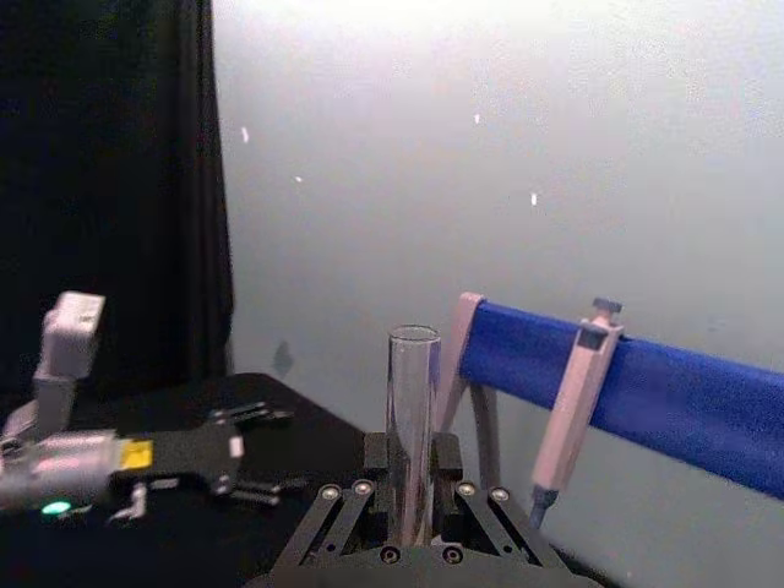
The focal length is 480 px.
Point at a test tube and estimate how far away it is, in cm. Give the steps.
Pixel: (414, 346)
Opposite edges: (387, 434), (430, 436)
Size in the image = sqrt((430 - 387)^2 + (436 - 434)^2) = 43 px
Real size: about 1.3 cm
Depth = focal length * real size / size in the image = 480 * 1.3 / 43 = 14.5 cm
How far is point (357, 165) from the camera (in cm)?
68.3
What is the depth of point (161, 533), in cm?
49.3
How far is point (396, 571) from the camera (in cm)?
9.6
